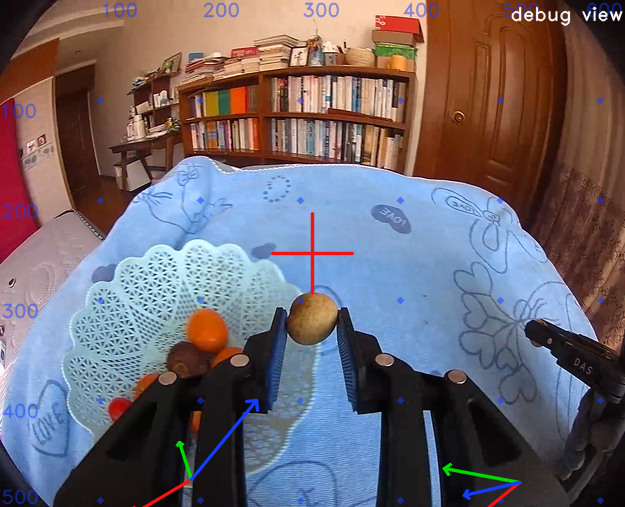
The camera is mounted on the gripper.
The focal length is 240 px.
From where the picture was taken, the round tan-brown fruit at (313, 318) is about 10.7 cm away.
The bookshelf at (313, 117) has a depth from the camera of 112.4 cm.
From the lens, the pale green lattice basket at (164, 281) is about 21.2 cm away.
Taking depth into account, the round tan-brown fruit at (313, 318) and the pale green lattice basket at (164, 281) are 18.2 cm apart.
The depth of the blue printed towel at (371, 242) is 32.0 cm.
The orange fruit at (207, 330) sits 17.2 cm from the camera.
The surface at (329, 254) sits 29.7 cm from the camera.
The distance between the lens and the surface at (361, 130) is 108.4 cm.
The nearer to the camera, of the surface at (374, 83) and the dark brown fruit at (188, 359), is the dark brown fruit at (188, 359).
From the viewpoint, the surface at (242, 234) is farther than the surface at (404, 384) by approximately 26.0 cm.
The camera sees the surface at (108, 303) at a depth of 16.5 cm.
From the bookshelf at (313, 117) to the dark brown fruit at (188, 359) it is 126.9 cm.
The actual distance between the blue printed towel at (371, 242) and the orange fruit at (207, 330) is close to 23.5 cm.
